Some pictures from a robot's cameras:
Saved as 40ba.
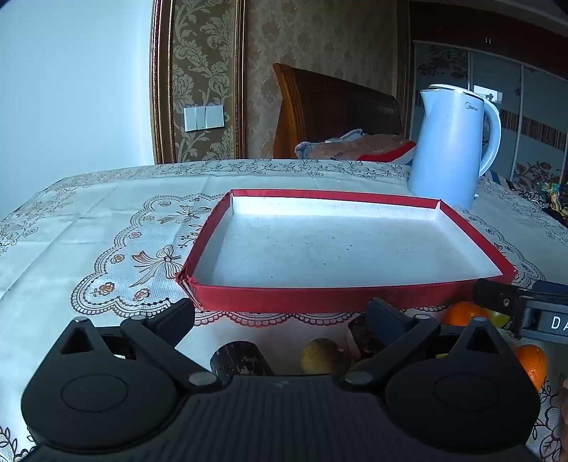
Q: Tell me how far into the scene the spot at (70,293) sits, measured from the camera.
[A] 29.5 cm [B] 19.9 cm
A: [B] 19.9 cm
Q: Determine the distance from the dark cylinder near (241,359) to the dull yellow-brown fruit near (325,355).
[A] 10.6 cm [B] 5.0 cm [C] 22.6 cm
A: [B] 5.0 cm
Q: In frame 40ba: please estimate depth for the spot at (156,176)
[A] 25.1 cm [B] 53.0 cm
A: [B] 53.0 cm
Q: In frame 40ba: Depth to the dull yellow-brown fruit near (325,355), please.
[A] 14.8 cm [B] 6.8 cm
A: [A] 14.8 cm
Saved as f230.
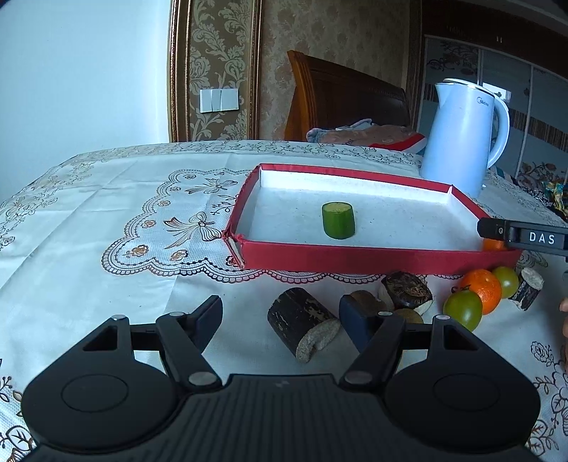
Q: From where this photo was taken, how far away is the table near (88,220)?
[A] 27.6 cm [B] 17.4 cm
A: [A] 27.6 cm
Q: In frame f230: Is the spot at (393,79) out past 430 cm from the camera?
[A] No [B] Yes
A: [A] No
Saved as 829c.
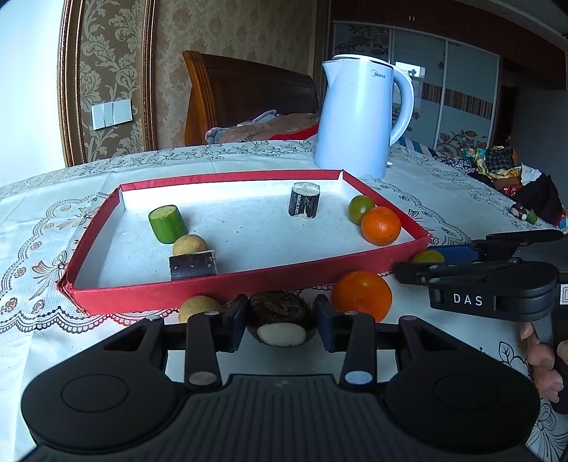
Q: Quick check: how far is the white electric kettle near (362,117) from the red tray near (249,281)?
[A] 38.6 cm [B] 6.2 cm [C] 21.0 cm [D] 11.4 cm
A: [A] 38.6 cm
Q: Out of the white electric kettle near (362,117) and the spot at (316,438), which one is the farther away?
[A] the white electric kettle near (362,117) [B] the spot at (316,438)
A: [A] the white electric kettle near (362,117)
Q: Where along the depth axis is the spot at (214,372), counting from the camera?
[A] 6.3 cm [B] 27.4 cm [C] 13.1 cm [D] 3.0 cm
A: [A] 6.3 cm
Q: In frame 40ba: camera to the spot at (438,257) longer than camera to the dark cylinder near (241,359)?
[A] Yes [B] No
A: [A] Yes
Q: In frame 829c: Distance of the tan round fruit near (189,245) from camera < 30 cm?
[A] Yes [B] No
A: [A] Yes
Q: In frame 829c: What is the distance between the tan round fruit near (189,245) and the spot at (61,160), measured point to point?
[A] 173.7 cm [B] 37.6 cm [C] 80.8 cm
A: [C] 80.8 cm
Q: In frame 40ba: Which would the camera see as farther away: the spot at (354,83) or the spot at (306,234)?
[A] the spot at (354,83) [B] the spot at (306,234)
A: [A] the spot at (354,83)
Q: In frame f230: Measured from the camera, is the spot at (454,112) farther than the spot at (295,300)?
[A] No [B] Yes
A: [B] Yes
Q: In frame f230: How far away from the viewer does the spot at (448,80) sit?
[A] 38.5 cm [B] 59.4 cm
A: [A] 38.5 cm
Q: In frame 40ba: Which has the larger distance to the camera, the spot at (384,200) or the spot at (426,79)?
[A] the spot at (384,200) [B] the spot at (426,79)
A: [B] the spot at (426,79)
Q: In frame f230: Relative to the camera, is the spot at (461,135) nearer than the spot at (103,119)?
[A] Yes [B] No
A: [A] Yes
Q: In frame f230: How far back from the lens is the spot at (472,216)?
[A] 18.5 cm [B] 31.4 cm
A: [B] 31.4 cm
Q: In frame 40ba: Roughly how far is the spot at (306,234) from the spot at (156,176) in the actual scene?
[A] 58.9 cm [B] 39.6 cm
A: [B] 39.6 cm
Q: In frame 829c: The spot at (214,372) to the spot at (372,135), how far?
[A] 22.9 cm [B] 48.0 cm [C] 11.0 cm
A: [B] 48.0 cm
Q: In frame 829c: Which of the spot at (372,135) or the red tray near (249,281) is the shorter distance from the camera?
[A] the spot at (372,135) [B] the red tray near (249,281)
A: [B] the red tray near (249,281)
